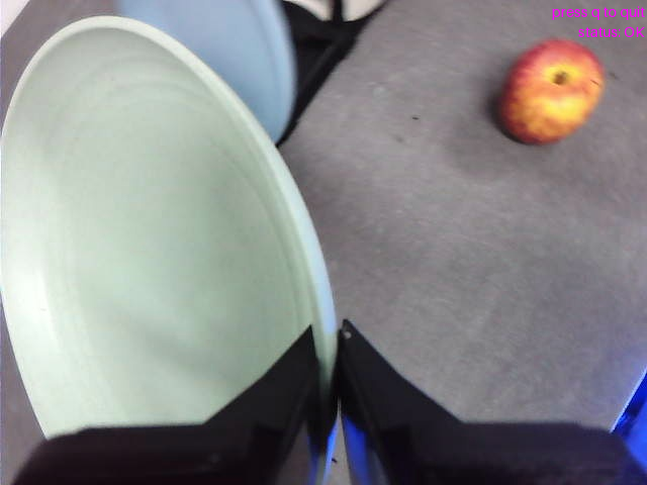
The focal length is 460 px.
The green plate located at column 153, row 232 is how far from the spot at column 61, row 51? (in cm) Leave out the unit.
7.0
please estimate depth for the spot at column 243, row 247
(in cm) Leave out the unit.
15.3
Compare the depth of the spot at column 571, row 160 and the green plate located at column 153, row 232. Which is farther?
spot at column 571, row 160
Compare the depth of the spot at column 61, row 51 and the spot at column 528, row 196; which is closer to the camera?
spot at column 61, row 51
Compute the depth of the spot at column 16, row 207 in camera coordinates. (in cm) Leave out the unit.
20.4
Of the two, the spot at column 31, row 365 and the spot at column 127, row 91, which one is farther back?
spot at column 31, row 365
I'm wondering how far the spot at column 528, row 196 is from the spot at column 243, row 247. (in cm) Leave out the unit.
30.1
